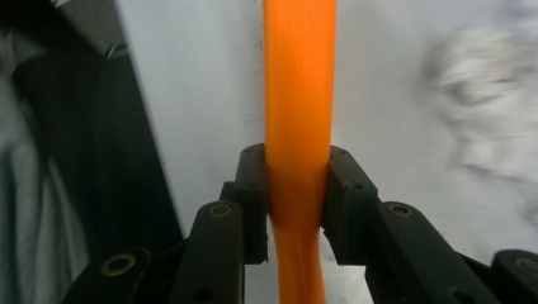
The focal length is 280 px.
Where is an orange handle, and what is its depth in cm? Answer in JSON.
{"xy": [300, 19], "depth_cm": 7.9}
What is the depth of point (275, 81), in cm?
8.4
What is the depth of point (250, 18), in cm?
20.0
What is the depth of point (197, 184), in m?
0.193
